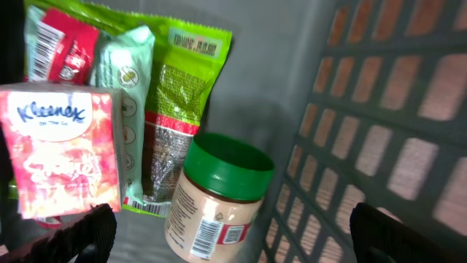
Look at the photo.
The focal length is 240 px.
### wrist camera vertical offset from the gripper axis to the white label at (51, 115)
a: 2.6 cm down
b: 2.6 cm up
b

### Tool tip moves 28 cm along its heading. Still short of the green plastic snack packet at (192, 47) afterwards?
a: Yes
b: No
b

### Would the gripper still be short of the white label at (51, 115) after advancing 8 cm in the direction it points?
a: No
b: Yes
a

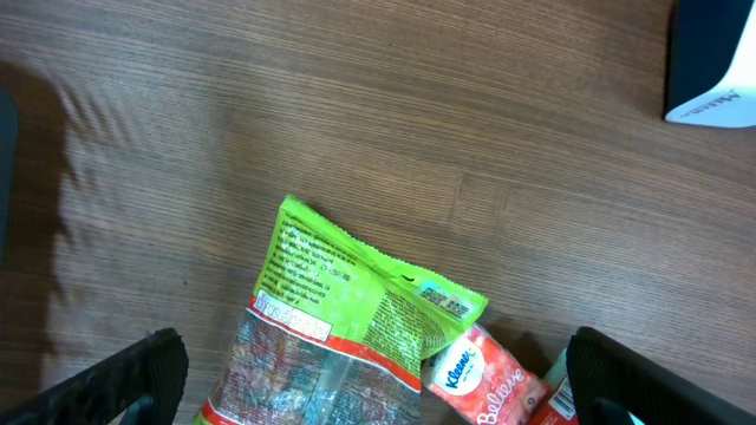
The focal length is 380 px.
### Tool tip moves 6 cm along its heading. Still short of the green plastic snack packet afterwards?
a: Yes
b: No
a

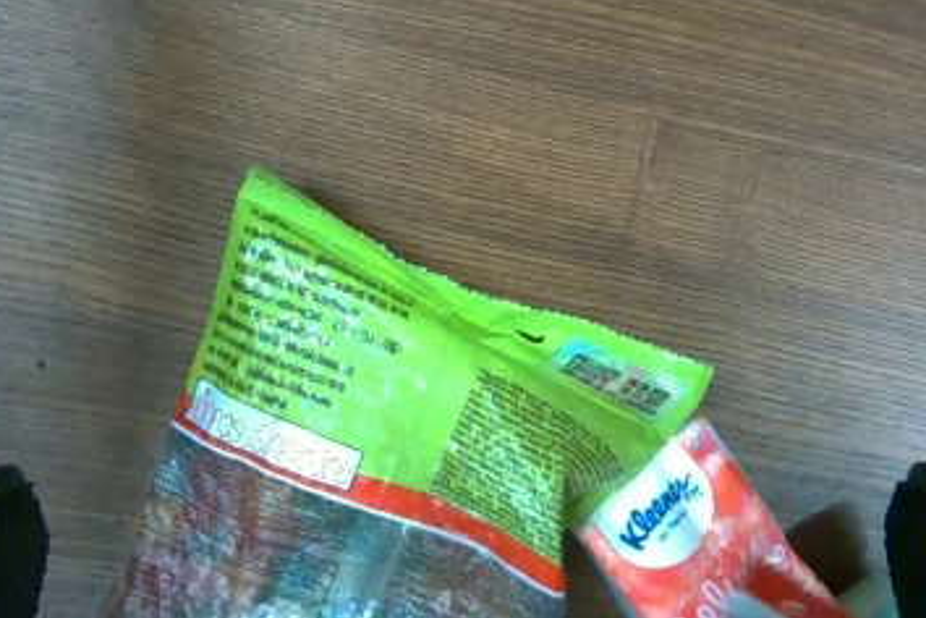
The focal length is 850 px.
### Tool tip moves 4.5 cm along its heading. Still short of the green plastic snack packet afterwards?
a: No
b: Yes
b

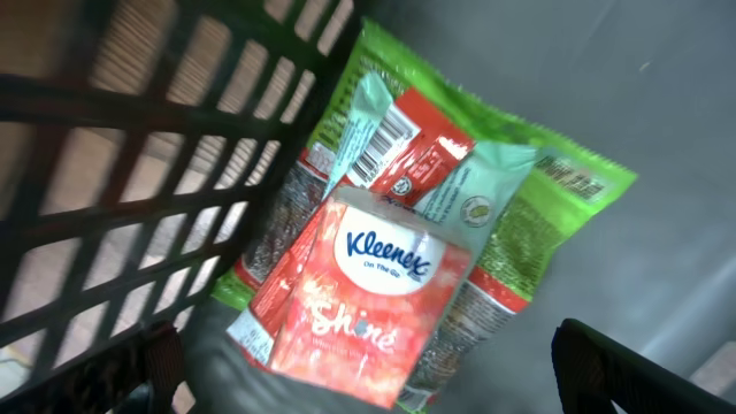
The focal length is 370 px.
### Tool tip moves 6 cm along its heading. Still short of the white label at (386, 254) afterwards?
a: No
b: Yes
a

